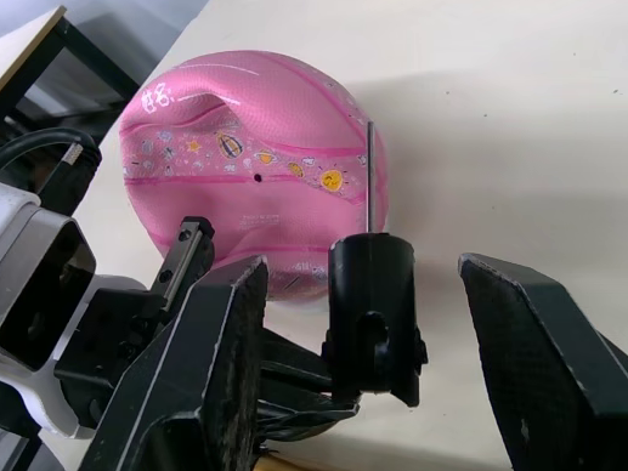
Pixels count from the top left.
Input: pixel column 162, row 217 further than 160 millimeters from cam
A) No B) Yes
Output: B
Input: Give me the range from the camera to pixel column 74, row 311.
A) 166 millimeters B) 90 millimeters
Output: A
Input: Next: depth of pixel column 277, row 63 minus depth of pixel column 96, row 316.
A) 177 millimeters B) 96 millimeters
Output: B
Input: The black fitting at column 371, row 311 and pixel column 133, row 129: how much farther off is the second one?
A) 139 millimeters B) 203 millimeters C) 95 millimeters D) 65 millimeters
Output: B
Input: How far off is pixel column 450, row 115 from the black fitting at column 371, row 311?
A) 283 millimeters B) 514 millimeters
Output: A
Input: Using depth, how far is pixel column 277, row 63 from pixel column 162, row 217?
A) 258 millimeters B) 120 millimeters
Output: B
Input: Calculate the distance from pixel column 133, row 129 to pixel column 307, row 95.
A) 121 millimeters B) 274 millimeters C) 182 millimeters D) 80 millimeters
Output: A
